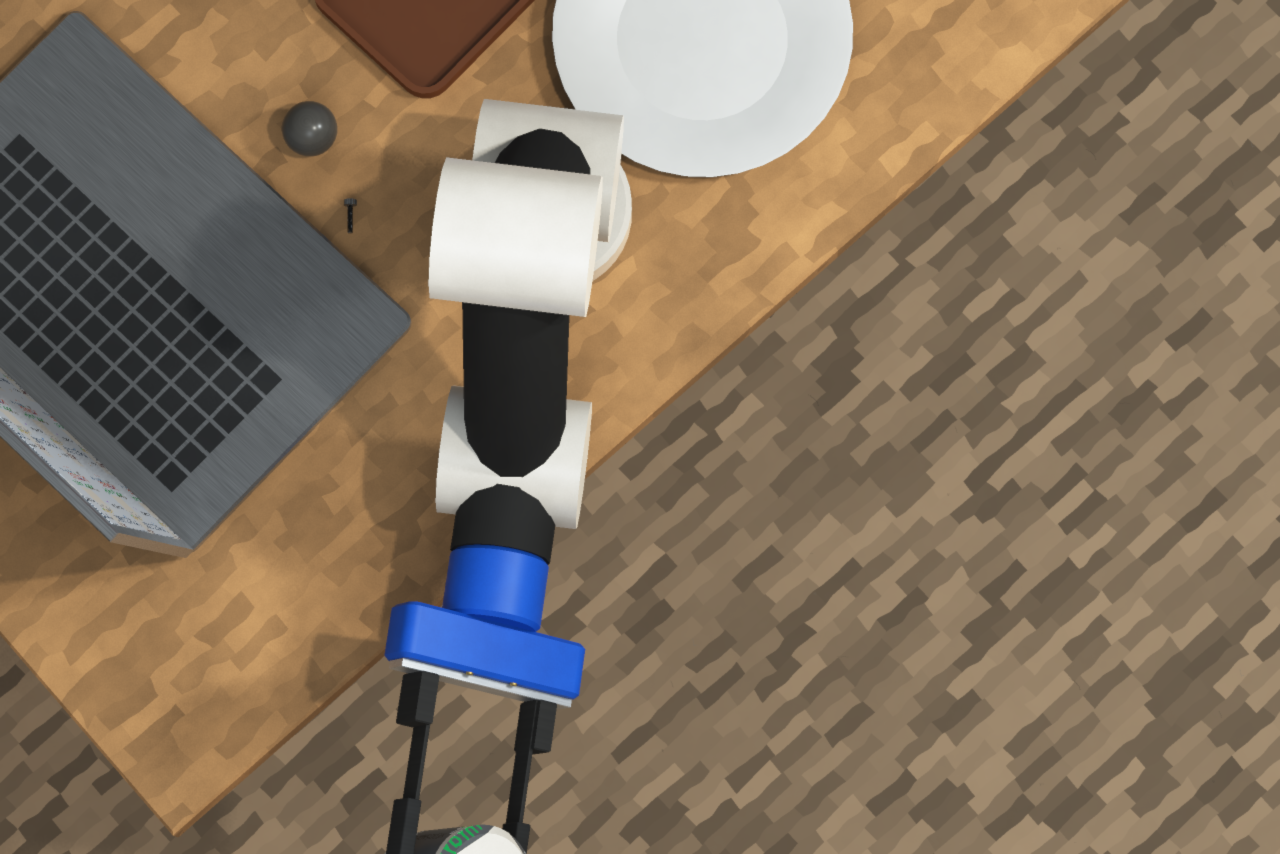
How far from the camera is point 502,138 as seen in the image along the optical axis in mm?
2071

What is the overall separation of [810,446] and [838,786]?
13.24 inches

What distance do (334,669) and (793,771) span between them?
0.937 meters

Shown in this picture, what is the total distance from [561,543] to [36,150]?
3.145ft

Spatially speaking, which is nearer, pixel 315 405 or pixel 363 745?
pixel 315 405

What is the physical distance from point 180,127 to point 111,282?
12.3cm

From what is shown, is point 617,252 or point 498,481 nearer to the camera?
point 498,481

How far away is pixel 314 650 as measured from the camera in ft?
7.132

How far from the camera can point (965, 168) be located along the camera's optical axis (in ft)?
10.268

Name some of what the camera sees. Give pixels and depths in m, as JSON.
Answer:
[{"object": "ball", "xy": [309, 128], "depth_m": 2.202}]

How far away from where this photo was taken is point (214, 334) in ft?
7.223

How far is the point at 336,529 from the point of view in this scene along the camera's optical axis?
2.189 m

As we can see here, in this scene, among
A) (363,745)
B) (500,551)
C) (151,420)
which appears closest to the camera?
(500,551)

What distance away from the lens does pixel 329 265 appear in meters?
2.212

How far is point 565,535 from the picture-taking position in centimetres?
306.2

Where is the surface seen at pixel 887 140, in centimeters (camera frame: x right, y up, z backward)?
(17.9, 20.7, -224.1)

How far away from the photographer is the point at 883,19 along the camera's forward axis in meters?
2.257

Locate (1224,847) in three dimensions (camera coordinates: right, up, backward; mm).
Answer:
(566, -407, -3007)
